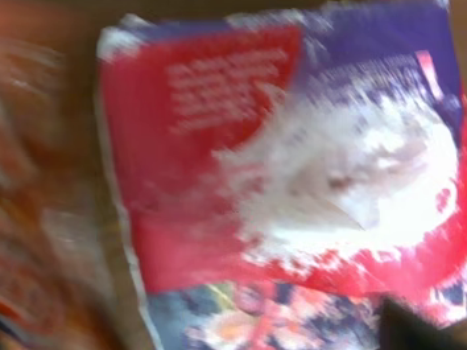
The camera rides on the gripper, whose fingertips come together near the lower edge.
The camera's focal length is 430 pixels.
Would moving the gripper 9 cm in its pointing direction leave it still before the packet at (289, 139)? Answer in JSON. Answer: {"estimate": false}
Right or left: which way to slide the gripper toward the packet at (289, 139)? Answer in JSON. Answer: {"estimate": "right"}
